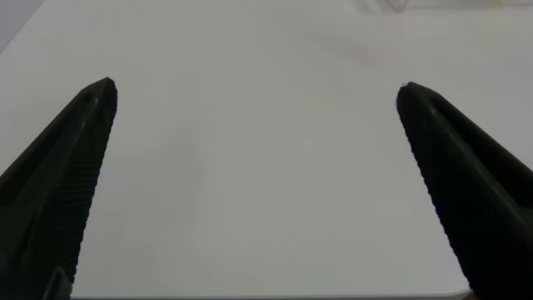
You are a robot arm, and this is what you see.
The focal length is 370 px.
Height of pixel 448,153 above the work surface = 162 millimetres.
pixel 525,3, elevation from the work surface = 0 millimetres.
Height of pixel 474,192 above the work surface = 162 millimetres.
